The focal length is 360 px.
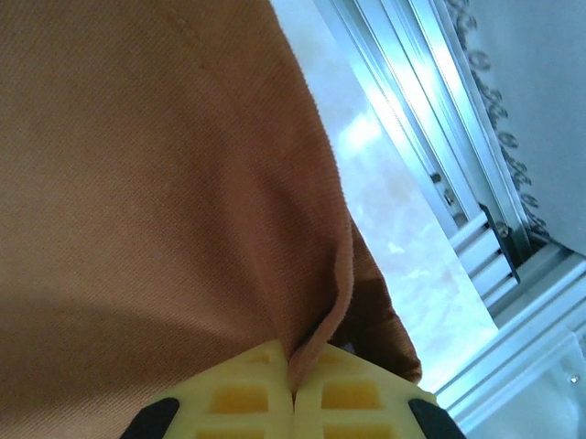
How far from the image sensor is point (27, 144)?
10.8 centimetres

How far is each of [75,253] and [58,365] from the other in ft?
0.133

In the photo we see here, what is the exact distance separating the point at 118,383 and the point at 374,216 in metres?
0.131

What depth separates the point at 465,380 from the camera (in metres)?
0.274

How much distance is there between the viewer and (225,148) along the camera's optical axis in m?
0.106

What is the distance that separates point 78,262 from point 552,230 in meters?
0.299

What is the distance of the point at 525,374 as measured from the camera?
0.300m

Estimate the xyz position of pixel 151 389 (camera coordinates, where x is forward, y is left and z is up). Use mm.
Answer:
(127, 50, -59)

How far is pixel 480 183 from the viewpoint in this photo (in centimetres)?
24.8

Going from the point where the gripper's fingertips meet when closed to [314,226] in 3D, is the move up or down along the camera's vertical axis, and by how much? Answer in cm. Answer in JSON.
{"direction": "up", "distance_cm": 3.5}

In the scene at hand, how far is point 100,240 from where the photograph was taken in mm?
117

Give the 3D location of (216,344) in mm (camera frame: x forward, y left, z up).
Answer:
(127, 27, -43)

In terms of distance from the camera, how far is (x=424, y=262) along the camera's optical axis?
0.677 ft

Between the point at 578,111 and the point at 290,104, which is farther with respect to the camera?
the point at 578,111

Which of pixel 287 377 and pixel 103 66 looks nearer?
pixel 287 377

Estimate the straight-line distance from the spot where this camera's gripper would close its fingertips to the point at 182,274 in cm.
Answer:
5.1

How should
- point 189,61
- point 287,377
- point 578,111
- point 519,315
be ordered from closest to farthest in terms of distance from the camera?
point 287,377 < point 189,61 < point 578,111 < point 519,315

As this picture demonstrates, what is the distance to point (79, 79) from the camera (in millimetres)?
104

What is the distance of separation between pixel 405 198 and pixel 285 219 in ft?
0.355

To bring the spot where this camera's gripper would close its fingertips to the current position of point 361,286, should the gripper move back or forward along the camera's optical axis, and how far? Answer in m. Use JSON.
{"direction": "forward", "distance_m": 0.026}

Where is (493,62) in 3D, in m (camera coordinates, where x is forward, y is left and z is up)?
(0.192, -0.108, 0.087)

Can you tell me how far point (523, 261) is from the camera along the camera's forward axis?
291mm

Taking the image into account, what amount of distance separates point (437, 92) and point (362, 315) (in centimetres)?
15.2

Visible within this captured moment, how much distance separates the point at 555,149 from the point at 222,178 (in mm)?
193

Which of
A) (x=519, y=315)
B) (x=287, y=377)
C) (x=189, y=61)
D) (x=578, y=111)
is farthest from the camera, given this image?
(x=519, y=315)

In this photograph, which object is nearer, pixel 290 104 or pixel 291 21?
pixel 290 104

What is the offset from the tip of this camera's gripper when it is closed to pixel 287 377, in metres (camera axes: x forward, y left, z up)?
(-0.022, 0.002, 0.005)
